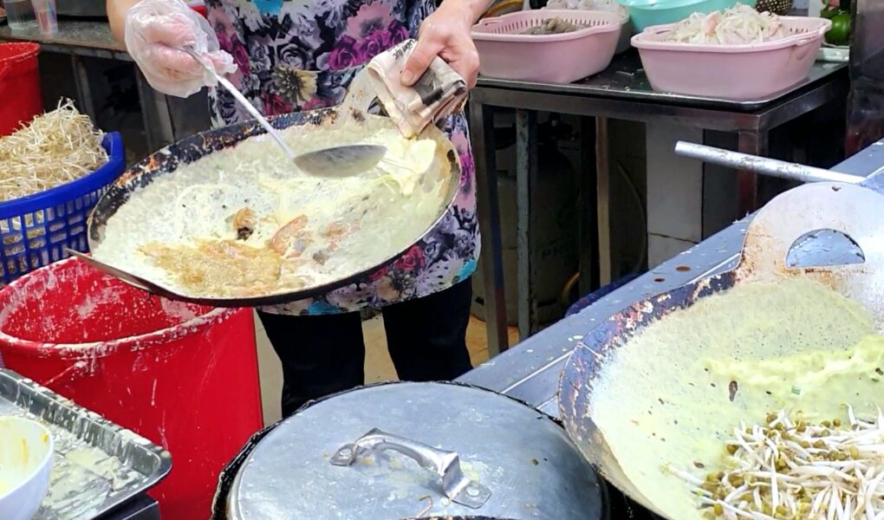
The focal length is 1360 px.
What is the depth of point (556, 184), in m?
3.456
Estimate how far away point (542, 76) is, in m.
2.870
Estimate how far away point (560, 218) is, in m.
3.506
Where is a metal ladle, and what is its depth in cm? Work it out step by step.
Position in the image: (309, 159)
Edges: (182, 49), (360, 172)
Size in pixels = √((360 − 182)² + (172 − 49)²) = 216 px
Real size ≈ 27.4 cm
Distance = focal length × real size ÷ size in pixels = 1360 × 27.4 ÷ 216 = 172.5 cm
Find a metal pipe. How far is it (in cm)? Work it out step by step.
Position in the image: (762, 164)
Edges: (675, 147), (857, 183)
Size in pixels = √((857 − 675)² + (183 − 147)²) = 186 px
Real size ≈ 23.4 cm
Distance = focal length × real size ÷ size in pixels = 1360 × 23.4 ÷ 186 = 171.1 cm
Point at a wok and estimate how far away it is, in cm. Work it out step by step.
Position in the image: (233, 137)
Edges: (69, 251), (451, 145)
Size in pixels = √((451 − 69)² + (251 − 145)²) = 396 px
Real size ≈ 49.9 cm
Distance = focal length × real size ÷ size in pixels = 1360 × 49.9 ÷ 396 = 171.4 cm
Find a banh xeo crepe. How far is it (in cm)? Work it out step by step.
Position in the image: (278, 216)
Edges: (93, 253), (448, 181)
Size in pixels = √((448 − 93)² + (253 − 181)²) = 362 px
Real size ≈ 45.4 cm
Distance = focal length × real size ÷ size in pixels = 1360 × 45.4 ÷ 362 = 170.6 cm
